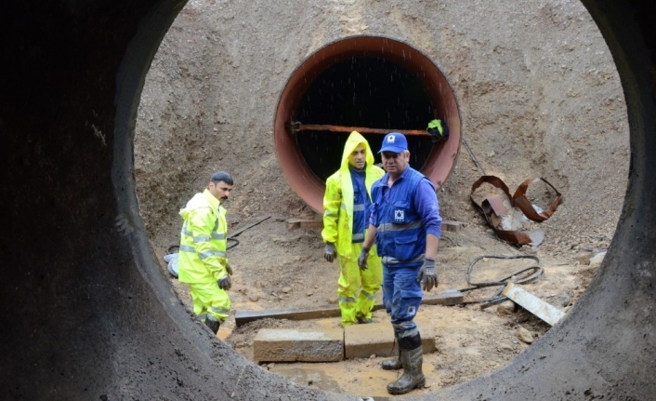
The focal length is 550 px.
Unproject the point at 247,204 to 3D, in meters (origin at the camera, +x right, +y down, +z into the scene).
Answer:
(-1.42, 0.07, 9.77)

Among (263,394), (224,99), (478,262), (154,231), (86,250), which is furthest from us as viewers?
(224,99)

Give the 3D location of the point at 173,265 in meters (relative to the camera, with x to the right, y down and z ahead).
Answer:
(-2.22, 0.93, 7.93)

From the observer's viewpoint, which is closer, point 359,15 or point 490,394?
point 490,394

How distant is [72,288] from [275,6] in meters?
11.4

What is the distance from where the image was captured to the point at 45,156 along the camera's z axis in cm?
186

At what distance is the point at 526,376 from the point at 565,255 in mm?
5918

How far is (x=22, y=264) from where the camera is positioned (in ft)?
5.71

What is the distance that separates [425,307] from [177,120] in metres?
6.37

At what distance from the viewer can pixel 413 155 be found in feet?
29.3

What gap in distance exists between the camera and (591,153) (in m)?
10.0

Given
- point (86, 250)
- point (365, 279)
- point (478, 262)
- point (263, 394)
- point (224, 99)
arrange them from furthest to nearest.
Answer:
point (224, 99) → point (478, 262) → point (365, 279) → point (263, 394) → point (86, 250)

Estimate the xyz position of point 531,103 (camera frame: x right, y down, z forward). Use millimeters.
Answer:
(4159, -1980, 11328)

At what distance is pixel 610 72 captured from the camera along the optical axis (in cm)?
1038

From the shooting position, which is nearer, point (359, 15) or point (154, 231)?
point (154, 231)

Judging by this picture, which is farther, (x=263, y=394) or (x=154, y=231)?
(x=154, y=231)

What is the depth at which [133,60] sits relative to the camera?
7.44 ft

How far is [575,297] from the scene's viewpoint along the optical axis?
18.7 ft

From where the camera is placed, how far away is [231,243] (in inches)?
339

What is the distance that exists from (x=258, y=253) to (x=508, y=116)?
6217 millimetres

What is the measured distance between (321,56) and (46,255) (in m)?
5.76

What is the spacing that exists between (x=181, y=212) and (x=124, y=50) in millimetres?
2906

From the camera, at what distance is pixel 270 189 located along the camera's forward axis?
32.2ft
